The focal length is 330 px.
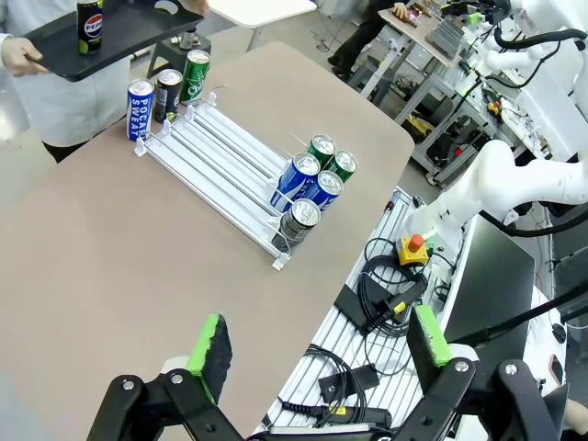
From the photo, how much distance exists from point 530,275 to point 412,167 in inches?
63.01

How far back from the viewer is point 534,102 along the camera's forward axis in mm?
1840

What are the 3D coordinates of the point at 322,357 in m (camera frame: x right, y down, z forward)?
(0.053, 0.282, 0.729)

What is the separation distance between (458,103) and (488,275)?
56.98 inches

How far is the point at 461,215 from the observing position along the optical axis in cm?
86.6

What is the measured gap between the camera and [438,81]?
186.0cm

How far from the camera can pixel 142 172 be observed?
602 mm

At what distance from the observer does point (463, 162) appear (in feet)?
7.578

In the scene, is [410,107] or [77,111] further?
[410,107]

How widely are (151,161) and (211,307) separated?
1.059 feet

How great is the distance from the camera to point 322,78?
3.272 feet

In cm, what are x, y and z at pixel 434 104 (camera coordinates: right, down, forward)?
(115.5, -113.2, 254.6)

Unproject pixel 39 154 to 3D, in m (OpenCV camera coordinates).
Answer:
(-1.452, -0.451, 1.402)

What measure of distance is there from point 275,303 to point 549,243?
3.723 meters

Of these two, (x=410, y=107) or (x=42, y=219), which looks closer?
(x=42, y=219)

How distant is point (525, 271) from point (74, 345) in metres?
1.437

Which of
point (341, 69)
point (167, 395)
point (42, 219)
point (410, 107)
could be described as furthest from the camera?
point (341, 69)

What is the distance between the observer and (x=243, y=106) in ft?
2.601

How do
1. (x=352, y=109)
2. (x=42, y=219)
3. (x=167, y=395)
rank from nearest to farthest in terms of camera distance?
(x=167, y=395), (x=42, y=219), (x=352, y=109)

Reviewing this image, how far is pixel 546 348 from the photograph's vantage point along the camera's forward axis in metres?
0.975

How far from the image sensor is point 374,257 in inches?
36.41

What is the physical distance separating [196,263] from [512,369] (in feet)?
1.769

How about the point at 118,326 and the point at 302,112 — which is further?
the point at 302,112
